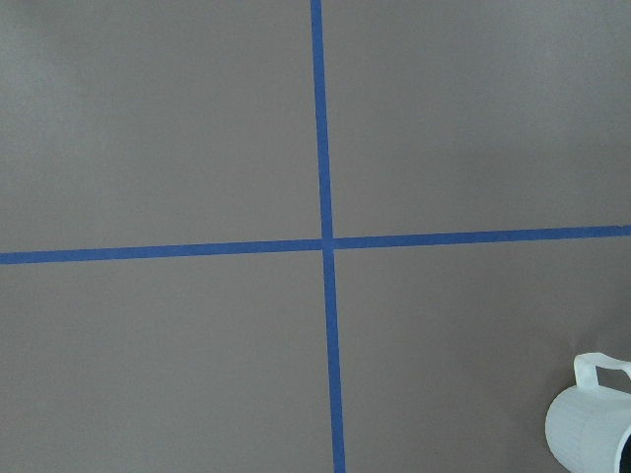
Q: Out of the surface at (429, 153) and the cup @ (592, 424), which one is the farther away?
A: the surface at (429, 153)
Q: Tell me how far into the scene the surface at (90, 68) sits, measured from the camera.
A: 419 mm
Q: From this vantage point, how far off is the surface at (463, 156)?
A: 420 mm
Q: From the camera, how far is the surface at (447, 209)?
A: 415 mm
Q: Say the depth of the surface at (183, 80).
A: 421 mm
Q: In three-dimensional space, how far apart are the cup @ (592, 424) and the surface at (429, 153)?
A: 253 mm
